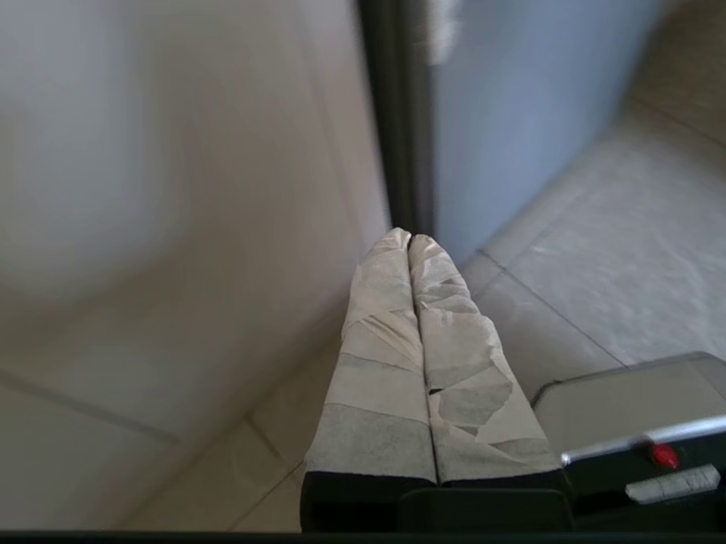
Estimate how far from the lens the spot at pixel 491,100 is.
69.7cm
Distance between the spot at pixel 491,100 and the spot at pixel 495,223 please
39.2cm
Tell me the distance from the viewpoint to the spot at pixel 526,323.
102.2cm
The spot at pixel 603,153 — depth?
119.3cm
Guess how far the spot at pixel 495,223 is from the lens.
105.1cm
